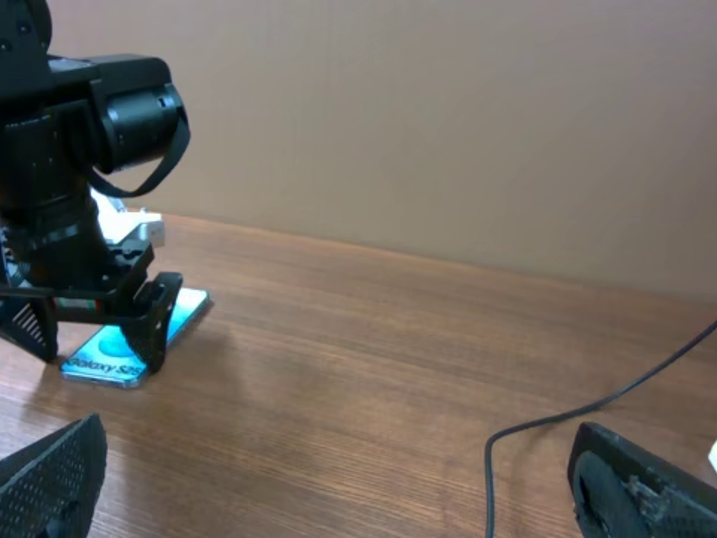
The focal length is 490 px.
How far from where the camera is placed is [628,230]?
56.0 centimetres

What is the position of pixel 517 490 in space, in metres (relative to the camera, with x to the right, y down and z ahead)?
(0.100, 0.140, 0.310)

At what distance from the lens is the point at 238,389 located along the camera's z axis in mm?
372

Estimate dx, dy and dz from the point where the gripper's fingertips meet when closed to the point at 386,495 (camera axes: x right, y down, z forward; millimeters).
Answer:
(21, 105, 204)

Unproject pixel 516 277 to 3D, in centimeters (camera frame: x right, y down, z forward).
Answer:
(18.8, 1.0, 58.8)

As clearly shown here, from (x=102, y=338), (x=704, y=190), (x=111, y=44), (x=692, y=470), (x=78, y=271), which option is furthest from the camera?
(x=111, y=44)

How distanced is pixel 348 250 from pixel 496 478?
1.175ft

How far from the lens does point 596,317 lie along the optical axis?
513mm

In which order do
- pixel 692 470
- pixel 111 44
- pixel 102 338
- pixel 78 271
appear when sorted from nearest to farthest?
pixel 78 271 → pixel 692 470 → pixel 102 338 → pixel 111 44

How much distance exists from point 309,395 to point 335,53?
0.39 meters

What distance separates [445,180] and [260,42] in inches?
10.77

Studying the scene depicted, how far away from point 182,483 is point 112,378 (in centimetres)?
11.6

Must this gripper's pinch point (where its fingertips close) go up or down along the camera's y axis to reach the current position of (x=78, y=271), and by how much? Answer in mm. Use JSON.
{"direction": "up", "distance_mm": 33}

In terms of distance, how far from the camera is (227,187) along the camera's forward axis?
661mm

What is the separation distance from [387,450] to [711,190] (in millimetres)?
451

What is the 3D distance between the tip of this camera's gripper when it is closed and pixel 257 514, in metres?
0.22

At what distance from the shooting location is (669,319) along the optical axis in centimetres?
52.1

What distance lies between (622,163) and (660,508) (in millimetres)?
539

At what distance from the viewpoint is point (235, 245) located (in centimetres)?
61.1

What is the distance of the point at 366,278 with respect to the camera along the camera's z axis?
0.56 metres

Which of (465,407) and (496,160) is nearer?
(465,407)

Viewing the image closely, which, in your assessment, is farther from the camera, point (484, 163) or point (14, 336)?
point (484, 163)

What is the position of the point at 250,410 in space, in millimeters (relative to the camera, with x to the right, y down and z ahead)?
(-80, 104, 353)

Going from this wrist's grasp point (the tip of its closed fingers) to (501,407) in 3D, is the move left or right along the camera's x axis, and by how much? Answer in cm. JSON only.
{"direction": "right", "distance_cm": 11.4}

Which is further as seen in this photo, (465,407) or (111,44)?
(111,44)

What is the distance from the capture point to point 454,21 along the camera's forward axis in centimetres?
51.0

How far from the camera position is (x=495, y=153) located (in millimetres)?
557
